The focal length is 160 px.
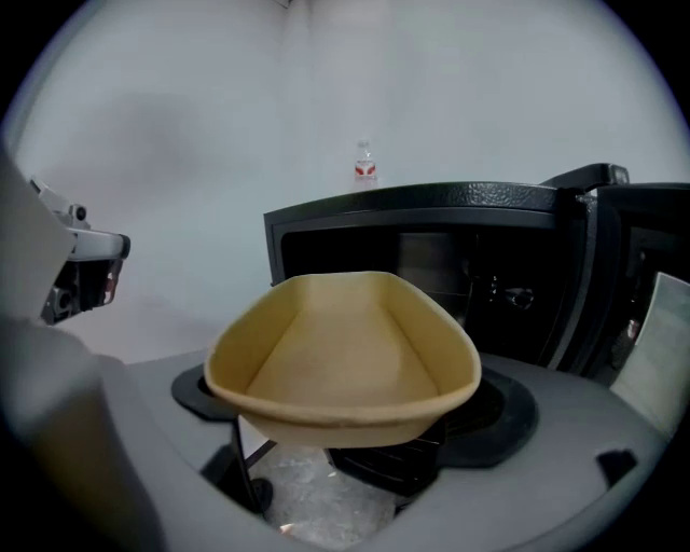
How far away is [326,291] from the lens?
18.5 centimetres

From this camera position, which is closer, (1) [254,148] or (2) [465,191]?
(2) [465,191]

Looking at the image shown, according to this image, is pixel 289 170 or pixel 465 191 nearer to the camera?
pixel 465 191

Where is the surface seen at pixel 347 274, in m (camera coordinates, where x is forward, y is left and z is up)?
(0.185, -0.002, -0.002)

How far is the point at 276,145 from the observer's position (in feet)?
1.773

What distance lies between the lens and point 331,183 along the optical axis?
21.28 inches

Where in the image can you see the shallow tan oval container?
[346,355]

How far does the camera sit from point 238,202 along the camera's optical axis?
0.466 meters

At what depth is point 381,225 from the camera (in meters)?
0.146

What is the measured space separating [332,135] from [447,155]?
39.7 cm

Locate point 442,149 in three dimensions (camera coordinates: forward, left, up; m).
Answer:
(0.338, -0.261, 0.334)

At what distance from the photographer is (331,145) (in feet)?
1.629

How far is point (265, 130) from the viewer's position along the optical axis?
0.487 m

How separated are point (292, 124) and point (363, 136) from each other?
1.081 feet

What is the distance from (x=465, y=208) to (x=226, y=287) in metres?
0.606

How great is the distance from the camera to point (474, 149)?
0.295 metres

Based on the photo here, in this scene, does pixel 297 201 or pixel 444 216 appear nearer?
pixel 444 216

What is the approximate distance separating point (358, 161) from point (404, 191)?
13.85 inches
